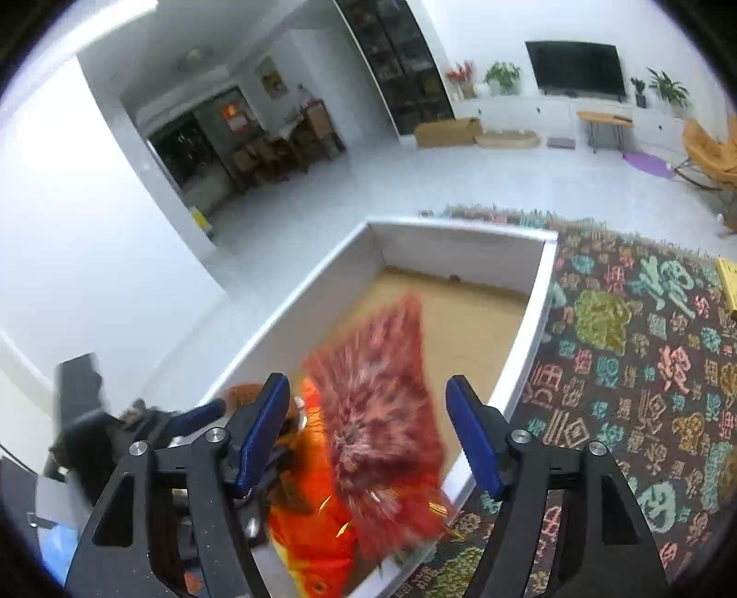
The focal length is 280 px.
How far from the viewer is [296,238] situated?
6.763ft

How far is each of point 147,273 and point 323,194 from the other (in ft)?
5.67

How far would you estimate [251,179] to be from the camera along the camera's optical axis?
156.28 inches

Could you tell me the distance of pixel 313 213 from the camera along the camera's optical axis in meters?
2.28

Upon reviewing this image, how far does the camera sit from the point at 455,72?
1.94m

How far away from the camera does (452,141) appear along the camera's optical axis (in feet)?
7.35

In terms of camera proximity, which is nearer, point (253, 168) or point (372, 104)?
point (372, 104)

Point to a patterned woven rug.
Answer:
[645, 368]

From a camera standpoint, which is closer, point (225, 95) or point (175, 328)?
point (175, 328)

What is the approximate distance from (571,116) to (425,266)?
2413mm

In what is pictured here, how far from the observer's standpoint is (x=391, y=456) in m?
0.14

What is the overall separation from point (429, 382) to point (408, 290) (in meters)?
0.17

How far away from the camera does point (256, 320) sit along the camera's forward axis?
4.893 feet

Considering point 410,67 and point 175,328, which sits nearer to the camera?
point 175,328

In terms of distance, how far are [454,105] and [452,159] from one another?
0.74 m

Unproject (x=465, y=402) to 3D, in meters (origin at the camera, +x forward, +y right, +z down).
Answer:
(0.090, 0.035, 0.034)

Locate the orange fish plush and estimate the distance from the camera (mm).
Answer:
(313,528), 165 mm

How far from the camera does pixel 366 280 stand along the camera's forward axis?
0.48 metres

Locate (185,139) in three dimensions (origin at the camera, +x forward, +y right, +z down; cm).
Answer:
(328.7, -285.2, -263.4)
